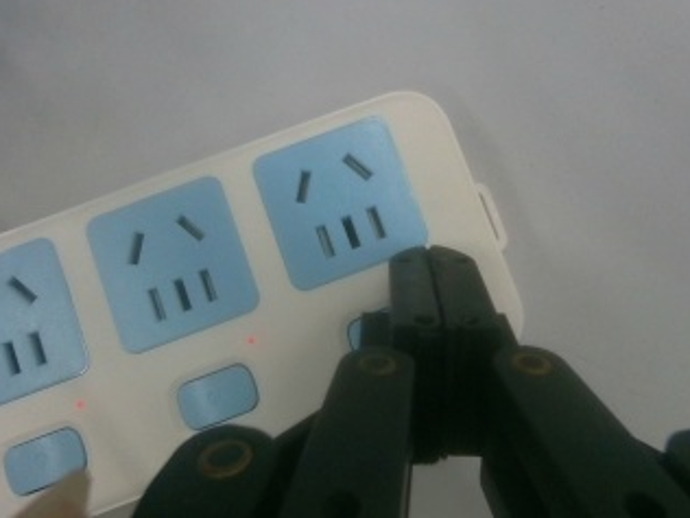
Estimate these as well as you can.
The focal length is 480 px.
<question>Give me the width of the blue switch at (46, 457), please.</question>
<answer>about 0.4 inches</answer>
